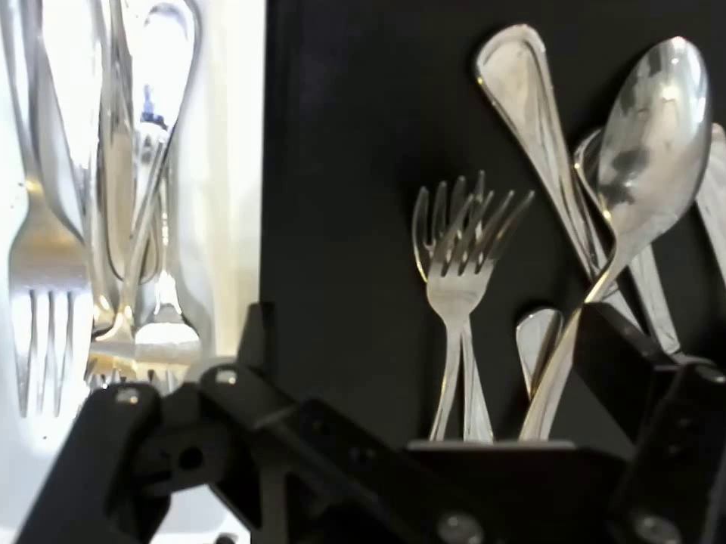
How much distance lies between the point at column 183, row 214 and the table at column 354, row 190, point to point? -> About 2.4 inches
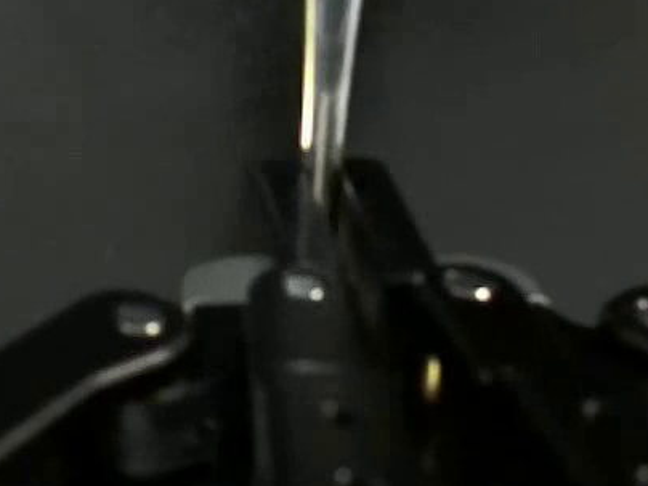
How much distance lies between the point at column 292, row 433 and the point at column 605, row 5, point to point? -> About 4.3 inches
